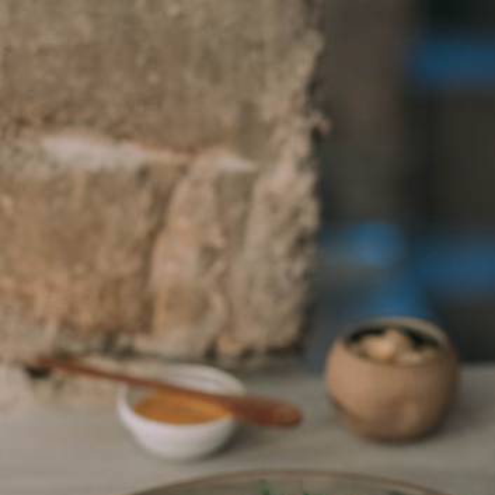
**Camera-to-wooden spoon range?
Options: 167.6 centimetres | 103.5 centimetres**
103.5 centimetres

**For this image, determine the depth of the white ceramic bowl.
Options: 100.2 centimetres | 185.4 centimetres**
100.2 centimetres

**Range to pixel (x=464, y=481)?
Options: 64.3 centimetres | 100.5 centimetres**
100.5 centimetres

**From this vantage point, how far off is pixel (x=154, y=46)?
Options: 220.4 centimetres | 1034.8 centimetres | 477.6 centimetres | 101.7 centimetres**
101.7 centimetres

